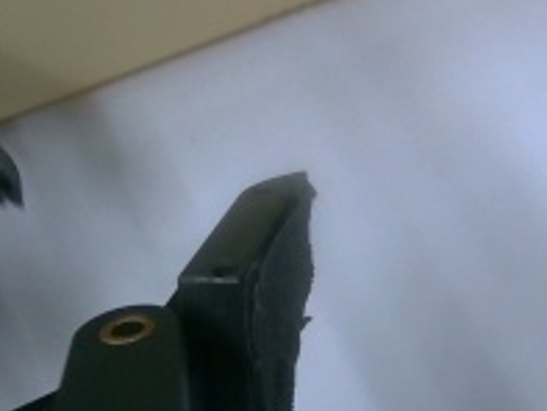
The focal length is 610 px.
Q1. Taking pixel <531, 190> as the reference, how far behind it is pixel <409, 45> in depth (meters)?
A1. 0.037

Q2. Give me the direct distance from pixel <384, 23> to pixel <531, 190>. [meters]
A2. 0.110

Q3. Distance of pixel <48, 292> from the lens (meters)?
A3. 0.250

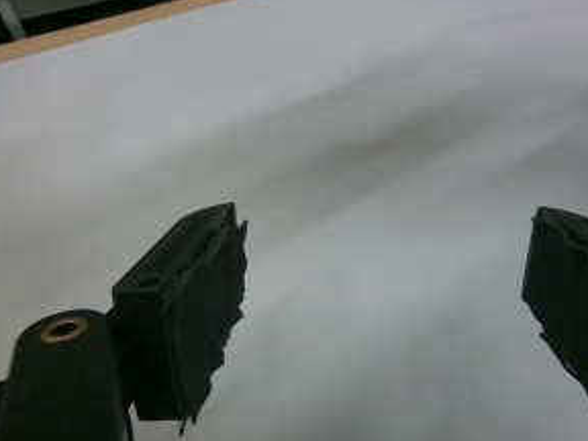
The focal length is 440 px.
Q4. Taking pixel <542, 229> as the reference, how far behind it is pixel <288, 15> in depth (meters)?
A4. 0.336

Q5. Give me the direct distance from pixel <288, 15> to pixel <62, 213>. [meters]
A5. 0.286

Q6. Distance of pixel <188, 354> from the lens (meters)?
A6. 0.076

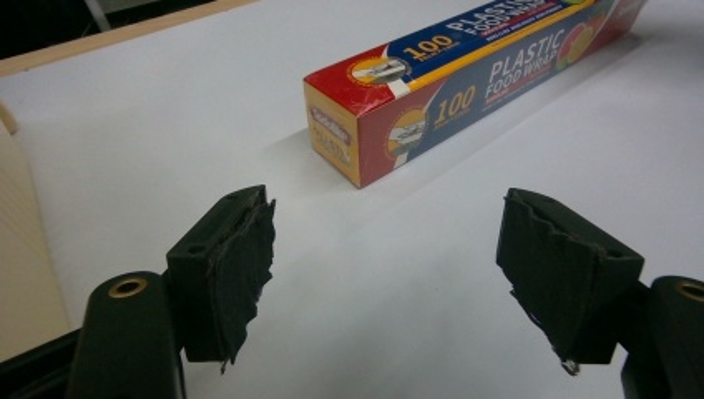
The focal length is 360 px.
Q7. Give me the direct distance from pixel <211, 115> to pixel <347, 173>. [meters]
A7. 0.128

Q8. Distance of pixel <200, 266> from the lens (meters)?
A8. 0.068

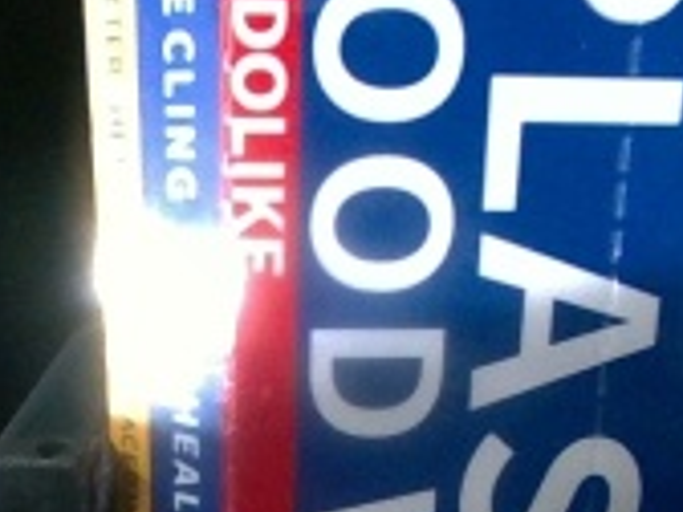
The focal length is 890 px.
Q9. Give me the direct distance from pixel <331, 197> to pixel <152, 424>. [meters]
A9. 0.024

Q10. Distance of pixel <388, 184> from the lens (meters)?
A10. 0.069

